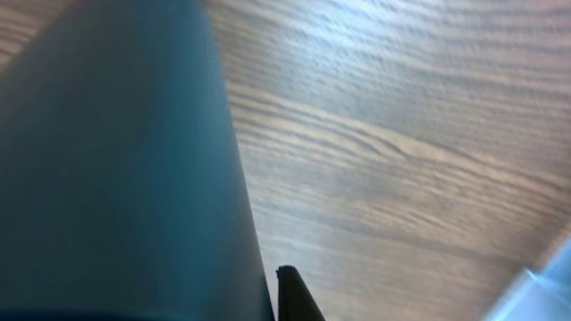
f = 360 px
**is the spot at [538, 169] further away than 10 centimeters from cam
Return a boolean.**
True

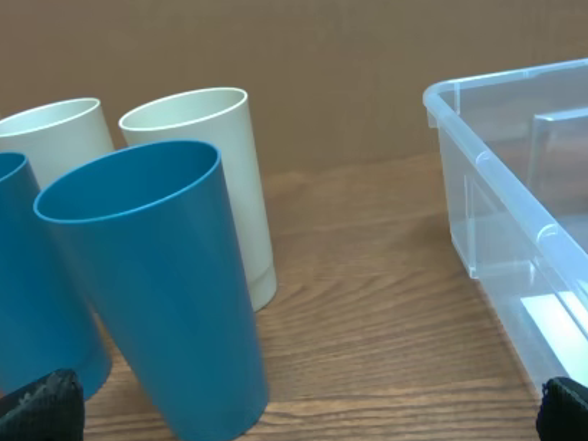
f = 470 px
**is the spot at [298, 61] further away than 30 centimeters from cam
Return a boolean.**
True

